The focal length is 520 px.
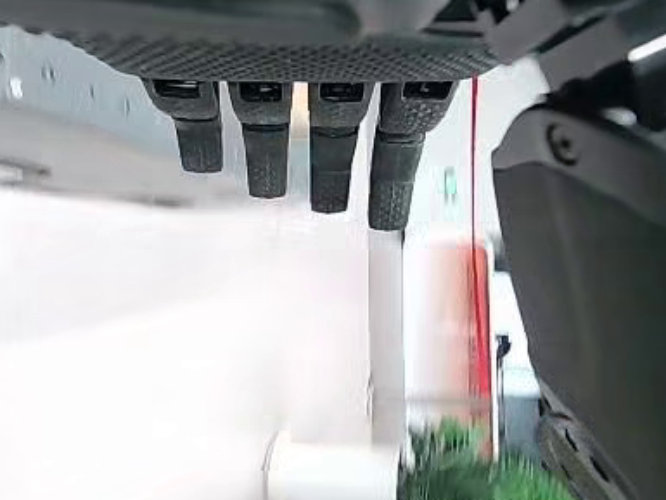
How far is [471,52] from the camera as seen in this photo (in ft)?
0.238

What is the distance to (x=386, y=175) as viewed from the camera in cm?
15.7

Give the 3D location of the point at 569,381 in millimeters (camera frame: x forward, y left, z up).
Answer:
(84, -36, -20)

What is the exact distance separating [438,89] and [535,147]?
43mm

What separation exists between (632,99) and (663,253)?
0.017m

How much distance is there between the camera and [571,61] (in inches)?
2.52

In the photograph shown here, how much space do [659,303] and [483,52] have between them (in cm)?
3.8

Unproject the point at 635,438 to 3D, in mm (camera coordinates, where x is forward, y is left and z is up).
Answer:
(76, -41, -26)

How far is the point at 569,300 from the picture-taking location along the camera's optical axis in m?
0.076

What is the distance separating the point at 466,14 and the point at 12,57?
37.9 cm

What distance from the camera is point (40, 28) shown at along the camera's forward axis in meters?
0.061

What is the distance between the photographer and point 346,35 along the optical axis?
6.6 cm

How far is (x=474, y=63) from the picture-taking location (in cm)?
7.6

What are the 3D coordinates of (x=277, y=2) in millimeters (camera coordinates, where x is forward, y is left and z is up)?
(57, 6, 27)

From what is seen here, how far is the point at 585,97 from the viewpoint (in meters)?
0.064

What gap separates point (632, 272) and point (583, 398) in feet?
0.085

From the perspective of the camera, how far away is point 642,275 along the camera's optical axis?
6.4 cm

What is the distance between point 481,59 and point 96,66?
0.423m
